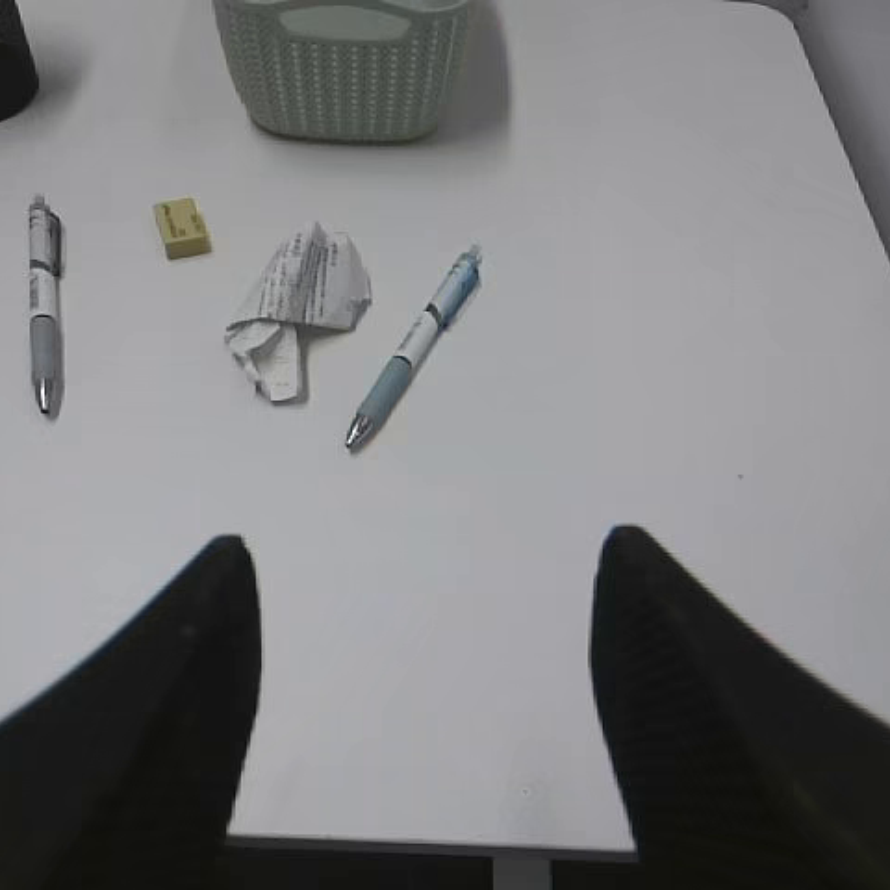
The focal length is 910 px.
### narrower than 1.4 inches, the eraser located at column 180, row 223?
yes

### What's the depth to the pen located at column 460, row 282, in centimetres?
approx. 46.4 centimetres

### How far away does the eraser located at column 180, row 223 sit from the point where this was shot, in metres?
approx. 0.472 metres

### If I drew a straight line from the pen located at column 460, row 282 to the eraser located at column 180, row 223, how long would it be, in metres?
approx. 0.148 metres

